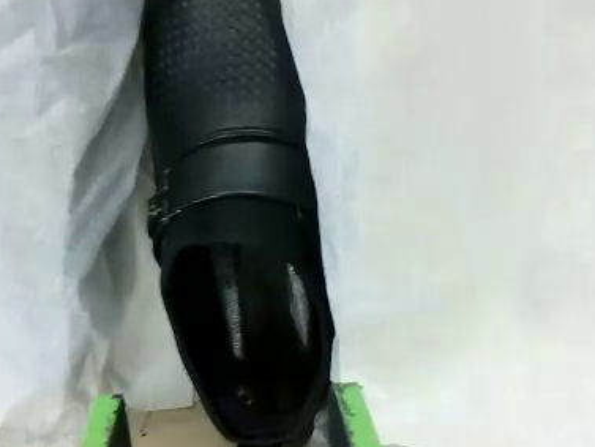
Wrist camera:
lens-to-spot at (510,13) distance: 18.2 centimetres.
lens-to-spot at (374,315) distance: 19.8 centimetres.
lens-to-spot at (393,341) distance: 20.4 centimetres.
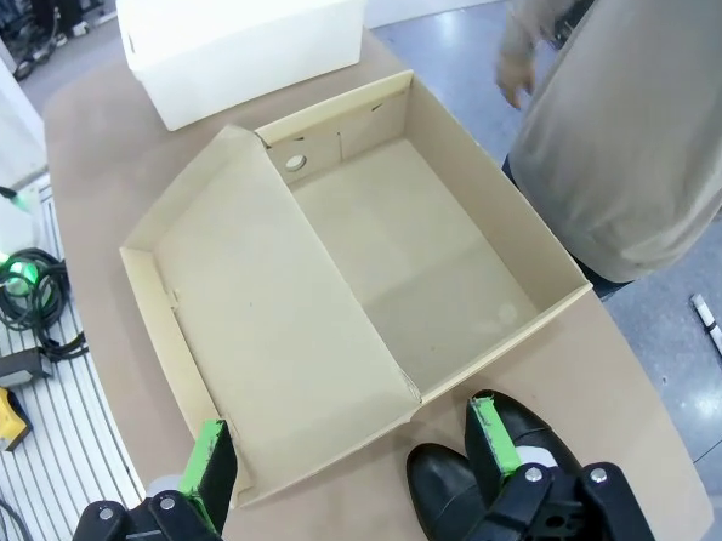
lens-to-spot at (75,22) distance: 230.8 centimetres.
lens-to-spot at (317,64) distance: 63.7 centimetres.
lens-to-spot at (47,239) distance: 68.7 centimetres.
